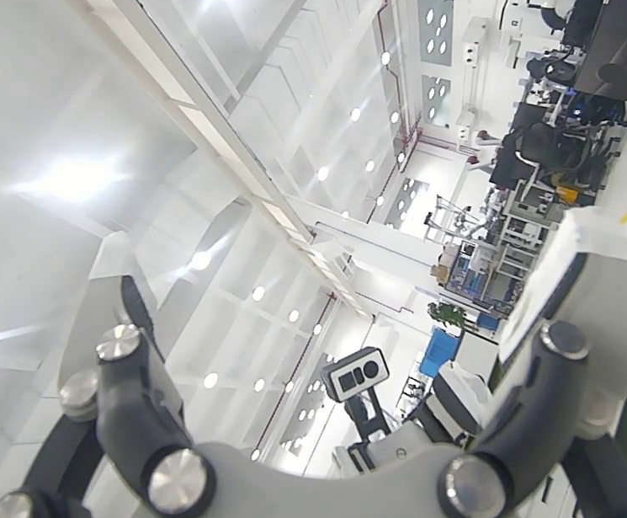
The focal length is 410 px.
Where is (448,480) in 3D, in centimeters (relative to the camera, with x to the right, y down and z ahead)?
(1.9, 3.1, 5.9)

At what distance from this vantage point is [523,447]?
0.07m

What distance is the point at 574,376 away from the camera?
0.07 metres

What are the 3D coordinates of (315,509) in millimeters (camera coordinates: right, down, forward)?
(1, 35, 59)

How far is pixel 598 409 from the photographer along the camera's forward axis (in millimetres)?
83

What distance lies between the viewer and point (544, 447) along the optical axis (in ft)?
0.22

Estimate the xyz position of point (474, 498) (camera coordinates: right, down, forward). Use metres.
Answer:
(0.022, 0.032, 0.057)

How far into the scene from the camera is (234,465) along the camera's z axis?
0.214 ft

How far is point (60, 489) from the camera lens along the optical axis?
0.08 m

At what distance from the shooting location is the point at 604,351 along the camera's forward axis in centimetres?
8.3

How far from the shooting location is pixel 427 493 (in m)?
0.06

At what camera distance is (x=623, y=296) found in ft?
0.27
